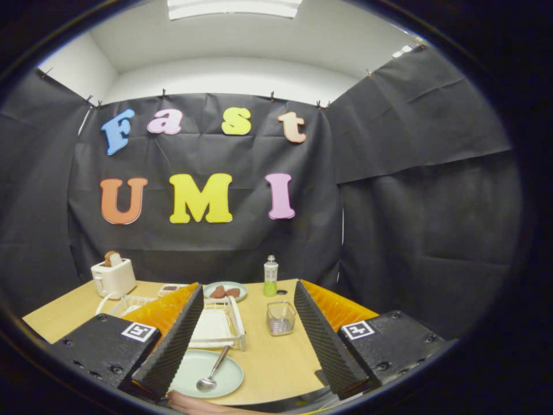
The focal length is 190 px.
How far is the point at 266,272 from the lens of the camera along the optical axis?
70.4cm

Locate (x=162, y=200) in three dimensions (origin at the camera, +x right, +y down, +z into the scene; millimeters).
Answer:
(-579, -43, 819)

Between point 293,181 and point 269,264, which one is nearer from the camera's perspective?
point 269,264

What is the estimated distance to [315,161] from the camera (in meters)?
1.129

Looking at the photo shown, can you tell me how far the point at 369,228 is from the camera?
0.900m

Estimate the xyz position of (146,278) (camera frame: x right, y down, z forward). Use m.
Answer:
(-0.689, 0.442, 0.746)

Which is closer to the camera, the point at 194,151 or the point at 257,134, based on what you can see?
the point at 194,151

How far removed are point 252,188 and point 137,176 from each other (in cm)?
64.3

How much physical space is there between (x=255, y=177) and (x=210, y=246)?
0.485 m

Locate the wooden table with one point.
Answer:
(279, 358)

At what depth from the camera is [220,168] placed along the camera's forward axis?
93.5 cm

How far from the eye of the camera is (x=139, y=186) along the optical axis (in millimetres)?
776

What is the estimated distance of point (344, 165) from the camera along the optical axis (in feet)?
3.538

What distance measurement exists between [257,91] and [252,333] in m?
1.498

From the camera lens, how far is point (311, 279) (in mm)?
1045

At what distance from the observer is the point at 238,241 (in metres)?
0.930

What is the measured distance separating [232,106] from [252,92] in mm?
235

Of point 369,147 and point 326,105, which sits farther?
point 326,105
